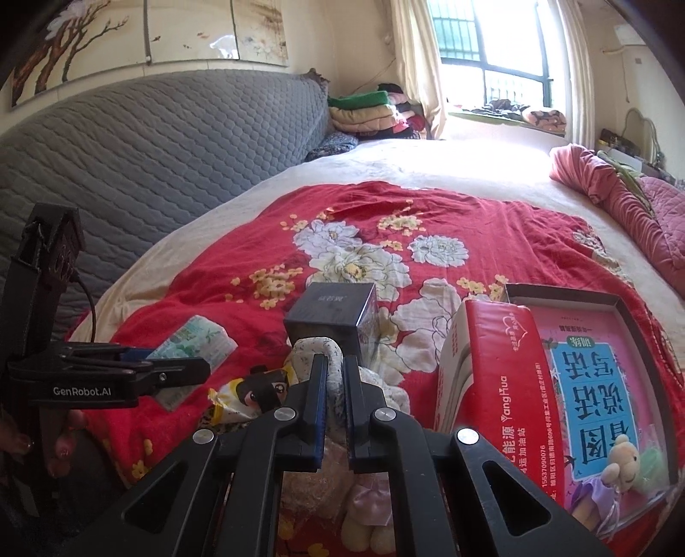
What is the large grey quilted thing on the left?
It is the padded headboard of the bed.

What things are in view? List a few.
Bed, headboard, boxes, small toys, folded clothes, window, curtains, robot grippers

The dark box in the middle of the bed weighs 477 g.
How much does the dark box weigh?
The dark box weighs 477 g.

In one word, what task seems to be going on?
Grasping

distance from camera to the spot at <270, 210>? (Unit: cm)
around 63.1 cm

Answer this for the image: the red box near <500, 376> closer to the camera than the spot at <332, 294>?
yes

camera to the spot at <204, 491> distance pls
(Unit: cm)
around 4.6 cm

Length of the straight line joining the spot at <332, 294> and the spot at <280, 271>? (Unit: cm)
around 17.0 cm

